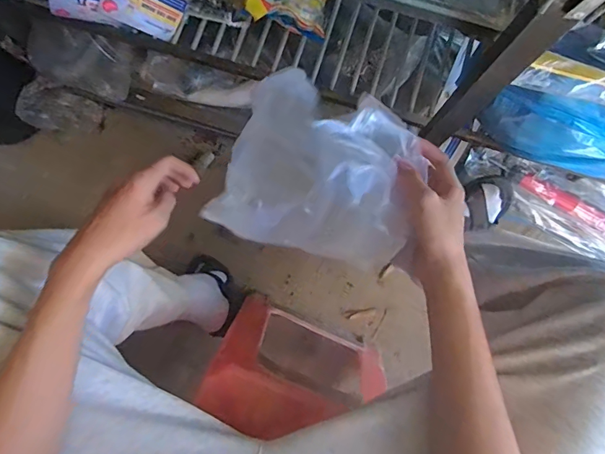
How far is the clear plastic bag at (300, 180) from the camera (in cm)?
46.7
